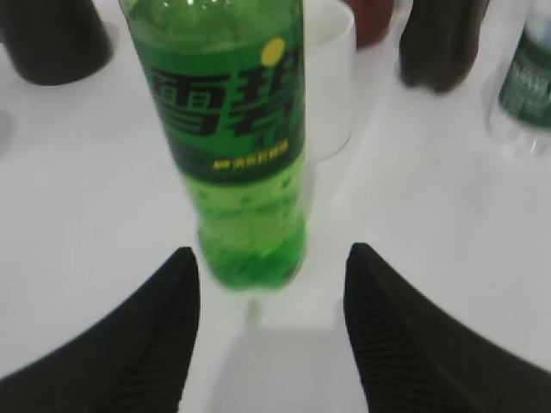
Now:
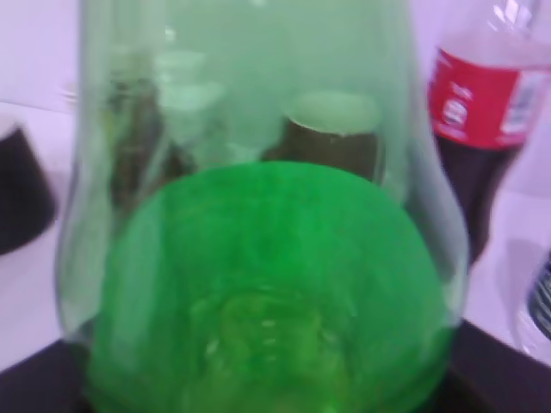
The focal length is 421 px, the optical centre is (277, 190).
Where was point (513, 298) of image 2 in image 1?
[493, 104]
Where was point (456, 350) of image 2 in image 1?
on the gripper
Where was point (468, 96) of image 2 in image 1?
out of view
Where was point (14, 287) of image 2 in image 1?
[85, 100]
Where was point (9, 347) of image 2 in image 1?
[89, 136]
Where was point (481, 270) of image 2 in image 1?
[470, 86]
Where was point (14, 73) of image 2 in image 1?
out of view
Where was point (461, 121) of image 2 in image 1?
out of view
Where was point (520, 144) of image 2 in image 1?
out of view
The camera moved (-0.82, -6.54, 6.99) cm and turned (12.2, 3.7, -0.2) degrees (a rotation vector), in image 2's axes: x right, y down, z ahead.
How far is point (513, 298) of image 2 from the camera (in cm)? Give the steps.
In image 1: (493, 104)
Lens distortion: small
With the camera's turn undone = (493, 104) rotated by (-12.2, -3.7, 0.2) degrees = (456, 197)
Shift in y = 197 - 298 = -101 px
Pixels from centre = 197 - 190 = 7 px
Depth = (focal length × move down - pixels from centre × move ahead) / shift = (421 × (-6.54) - 7 × 6.99) / (-101) = (-2753.34 - 48.93) / (-101) = -2802.27 / (-101) = 27.7 cm
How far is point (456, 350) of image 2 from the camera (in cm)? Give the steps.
In image 1: it moves with the camera, so can't triangulate
Depth by eye ≈ 7.1 cm
